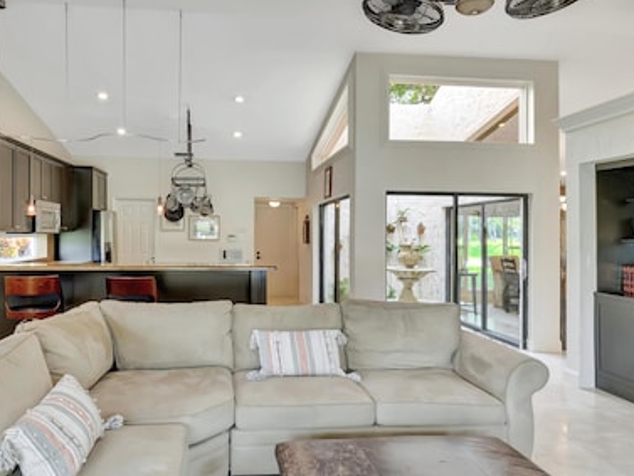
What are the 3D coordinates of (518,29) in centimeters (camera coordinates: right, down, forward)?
(193, -202, 475)

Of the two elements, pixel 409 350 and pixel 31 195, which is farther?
pixel 31 195

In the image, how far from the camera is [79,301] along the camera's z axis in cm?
465

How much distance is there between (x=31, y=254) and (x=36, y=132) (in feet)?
6.04

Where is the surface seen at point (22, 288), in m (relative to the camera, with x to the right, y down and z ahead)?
(-2.67, 0.46, 3.99)

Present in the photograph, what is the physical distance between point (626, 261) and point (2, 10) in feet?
21.1

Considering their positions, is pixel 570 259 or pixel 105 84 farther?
pixel 105 84

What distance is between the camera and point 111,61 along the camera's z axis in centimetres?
542

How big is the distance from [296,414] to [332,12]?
335 centimetres

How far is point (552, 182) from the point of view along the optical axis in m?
5.66

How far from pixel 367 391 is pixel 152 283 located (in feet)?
8.27

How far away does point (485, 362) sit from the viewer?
2886 mm

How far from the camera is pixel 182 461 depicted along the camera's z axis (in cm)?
187

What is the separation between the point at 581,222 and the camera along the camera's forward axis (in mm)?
4478

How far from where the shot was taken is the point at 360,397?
2.61 metres

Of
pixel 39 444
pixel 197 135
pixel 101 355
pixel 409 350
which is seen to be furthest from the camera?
pixel 197 135

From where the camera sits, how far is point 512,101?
19.0ft

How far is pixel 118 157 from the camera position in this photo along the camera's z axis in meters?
7.96

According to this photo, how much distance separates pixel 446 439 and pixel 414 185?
145 inches

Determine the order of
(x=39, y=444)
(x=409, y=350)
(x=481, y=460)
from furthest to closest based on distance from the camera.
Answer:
1. (x=409, y=350)
2. (x=481, y=460)
3. (x=39, y=444)

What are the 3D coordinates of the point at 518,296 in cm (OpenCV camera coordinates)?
(235, 70, 576)

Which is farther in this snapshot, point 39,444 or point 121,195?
point 121,195

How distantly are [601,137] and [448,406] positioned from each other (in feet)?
9.53
